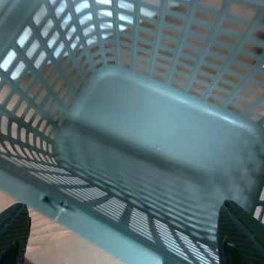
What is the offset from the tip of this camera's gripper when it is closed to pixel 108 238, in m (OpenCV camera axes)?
(-0.006, 0.045, 0.081)

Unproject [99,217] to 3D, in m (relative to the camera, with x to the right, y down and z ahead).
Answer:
(-0.025, 0.067, 0.184)

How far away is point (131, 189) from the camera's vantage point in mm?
418

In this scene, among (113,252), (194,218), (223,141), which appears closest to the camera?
(113,252)

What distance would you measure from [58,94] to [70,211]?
25.5 cm

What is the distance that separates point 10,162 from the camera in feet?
0.664

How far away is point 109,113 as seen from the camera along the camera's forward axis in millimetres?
460

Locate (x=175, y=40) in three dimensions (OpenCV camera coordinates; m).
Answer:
(0.062, -0.134, 0.354)

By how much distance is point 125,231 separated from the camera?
182 mm

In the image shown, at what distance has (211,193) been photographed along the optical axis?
422 millimetres

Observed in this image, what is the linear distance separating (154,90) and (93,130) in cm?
14.2

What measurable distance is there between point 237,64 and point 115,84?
21.9 cm

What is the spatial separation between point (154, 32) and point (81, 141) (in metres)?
0.224

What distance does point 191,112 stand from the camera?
46.3 cm

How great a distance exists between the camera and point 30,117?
33.9cm

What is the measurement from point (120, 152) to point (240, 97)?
22.0cm

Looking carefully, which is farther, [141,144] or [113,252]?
[141,144]

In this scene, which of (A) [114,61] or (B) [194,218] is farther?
(A) [114,61]

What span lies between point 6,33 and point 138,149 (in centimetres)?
28.3

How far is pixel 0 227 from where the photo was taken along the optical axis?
2.83 inches

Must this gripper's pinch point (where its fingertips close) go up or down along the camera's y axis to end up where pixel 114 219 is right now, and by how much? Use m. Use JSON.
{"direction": "down", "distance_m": 0.038}

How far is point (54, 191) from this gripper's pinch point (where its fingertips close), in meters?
0.107

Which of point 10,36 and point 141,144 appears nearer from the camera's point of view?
point 10,36

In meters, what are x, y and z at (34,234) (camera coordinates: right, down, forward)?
(-0.180, 0.191, 0.423)

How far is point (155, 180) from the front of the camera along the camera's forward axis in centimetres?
42.5

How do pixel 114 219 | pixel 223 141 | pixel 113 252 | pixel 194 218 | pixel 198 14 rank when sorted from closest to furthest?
pixel 113 252 → pixel 114 219 → pixel 198 14 → pixel 194 218 → pixel 223 141

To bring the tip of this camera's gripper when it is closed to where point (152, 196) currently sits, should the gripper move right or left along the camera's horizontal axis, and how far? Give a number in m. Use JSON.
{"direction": "right", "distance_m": 0.047}
